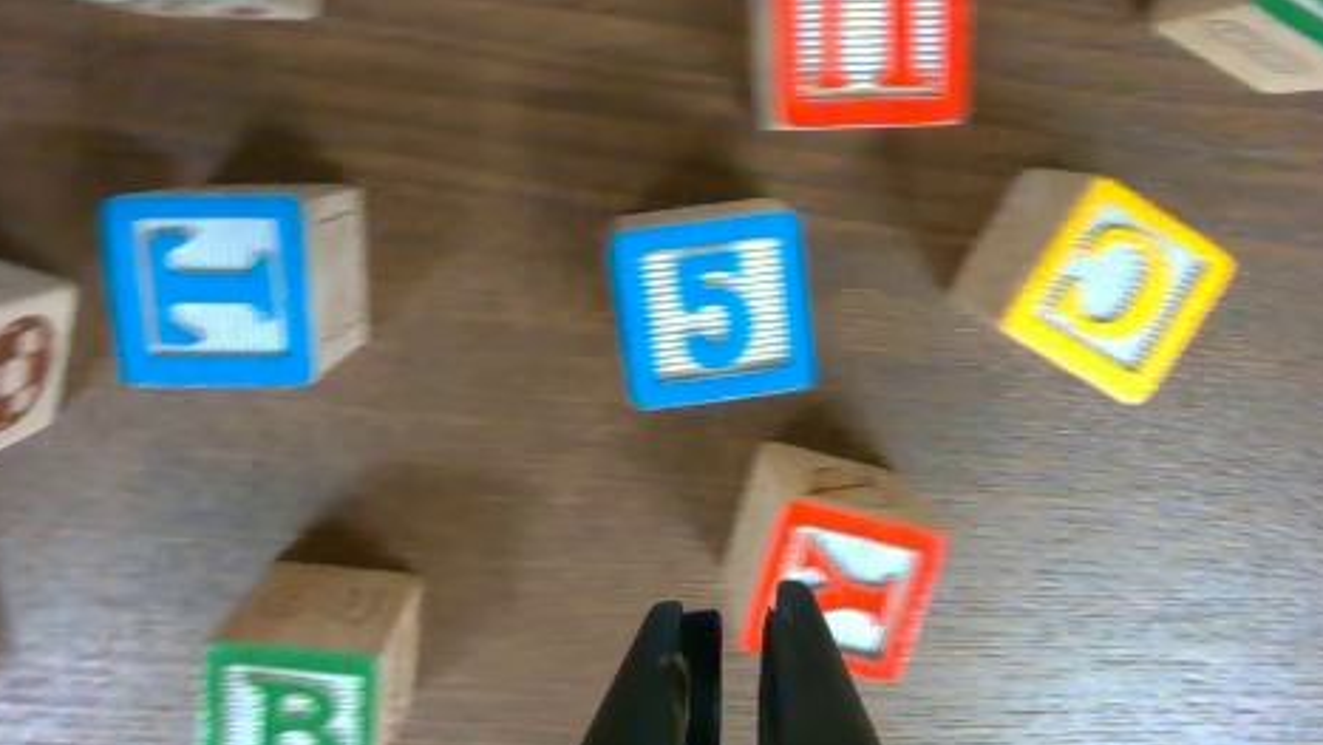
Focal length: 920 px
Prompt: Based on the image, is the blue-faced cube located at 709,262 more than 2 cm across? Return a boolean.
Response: True

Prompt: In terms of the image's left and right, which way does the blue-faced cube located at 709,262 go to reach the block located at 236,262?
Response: Left.

